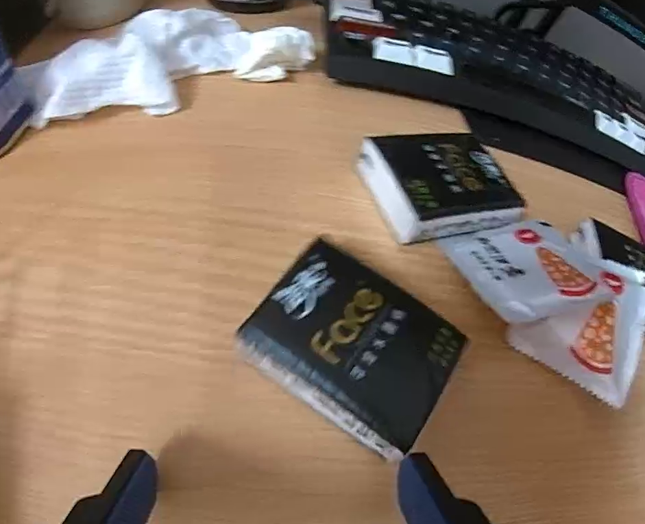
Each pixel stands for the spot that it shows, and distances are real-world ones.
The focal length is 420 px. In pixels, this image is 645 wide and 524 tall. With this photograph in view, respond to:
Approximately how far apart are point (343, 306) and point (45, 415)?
105 mm

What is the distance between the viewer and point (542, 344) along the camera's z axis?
0.145 meters

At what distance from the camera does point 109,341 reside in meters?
0.130

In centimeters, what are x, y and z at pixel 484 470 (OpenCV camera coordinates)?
(5.9, 6.9, 12.7)

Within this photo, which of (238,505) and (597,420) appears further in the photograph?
(597,420)

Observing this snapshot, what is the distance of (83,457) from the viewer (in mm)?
107

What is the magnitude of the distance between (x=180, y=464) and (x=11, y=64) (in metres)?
0.208

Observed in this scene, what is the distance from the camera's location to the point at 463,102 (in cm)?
23.1

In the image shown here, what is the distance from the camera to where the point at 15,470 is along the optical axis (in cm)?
9.8

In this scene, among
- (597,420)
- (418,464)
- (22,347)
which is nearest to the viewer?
(418,464)

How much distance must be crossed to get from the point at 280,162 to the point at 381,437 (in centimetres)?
12.6

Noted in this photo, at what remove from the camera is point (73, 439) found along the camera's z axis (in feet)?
0.358

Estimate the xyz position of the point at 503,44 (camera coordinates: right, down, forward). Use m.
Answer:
(0.131, -0.161, 0.254)

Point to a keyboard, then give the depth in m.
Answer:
(493, 78), 0.230 m

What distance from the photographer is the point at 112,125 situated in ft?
0.618

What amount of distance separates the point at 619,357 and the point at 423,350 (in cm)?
8.8

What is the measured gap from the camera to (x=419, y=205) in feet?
0.516

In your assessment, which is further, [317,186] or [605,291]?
[317,186]

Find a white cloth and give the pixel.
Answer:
(157, 61)
